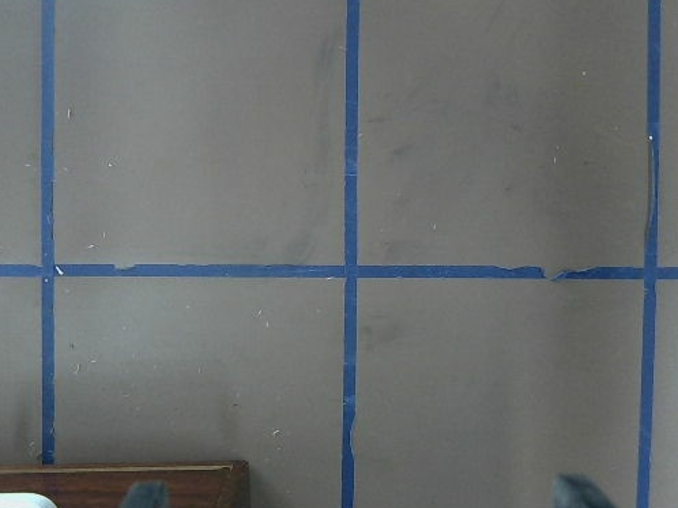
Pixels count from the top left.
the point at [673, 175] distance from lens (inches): 20
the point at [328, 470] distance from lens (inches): 20
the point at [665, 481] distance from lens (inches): 20
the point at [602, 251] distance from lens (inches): 20
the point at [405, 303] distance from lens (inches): 20
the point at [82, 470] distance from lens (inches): 19
